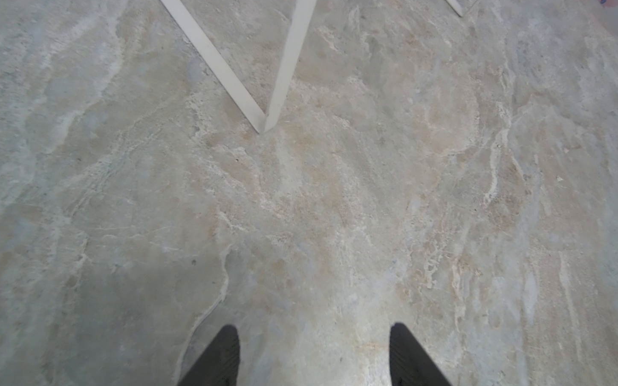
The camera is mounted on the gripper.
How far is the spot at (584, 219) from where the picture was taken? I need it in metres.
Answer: 0.272 metres.
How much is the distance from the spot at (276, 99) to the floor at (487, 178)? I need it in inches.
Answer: 7.9 inches.
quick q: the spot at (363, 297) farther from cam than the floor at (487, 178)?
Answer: No.
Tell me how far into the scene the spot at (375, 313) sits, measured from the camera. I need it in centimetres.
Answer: 18.1 centimetres.
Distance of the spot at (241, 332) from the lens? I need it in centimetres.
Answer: 15.6 centimetres.
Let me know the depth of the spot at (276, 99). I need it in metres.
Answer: 0.158 metres.
